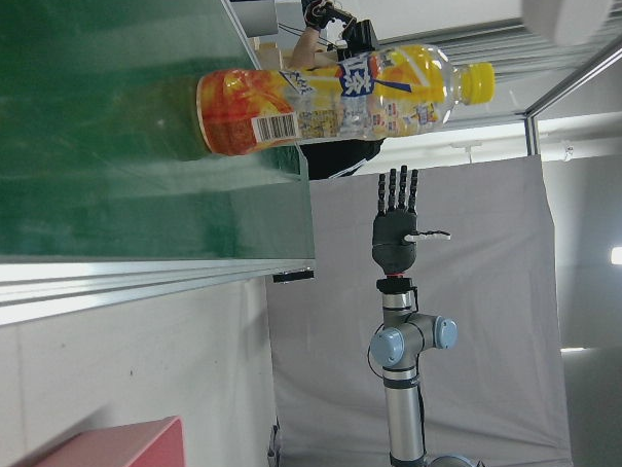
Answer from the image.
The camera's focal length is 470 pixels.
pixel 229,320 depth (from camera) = 1.125 m
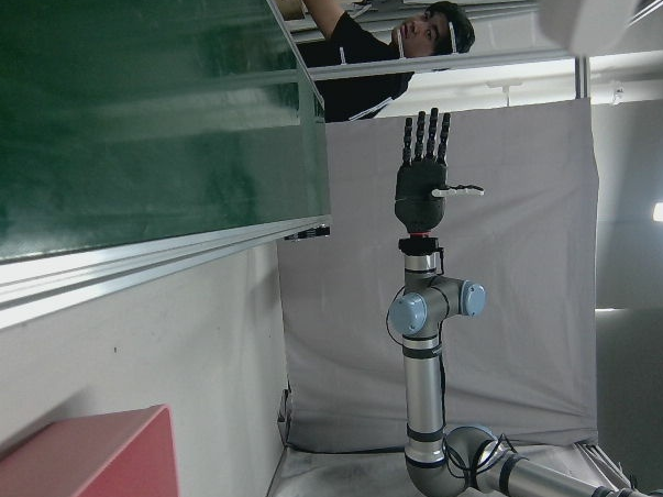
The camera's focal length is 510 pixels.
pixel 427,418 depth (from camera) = 1.059 m
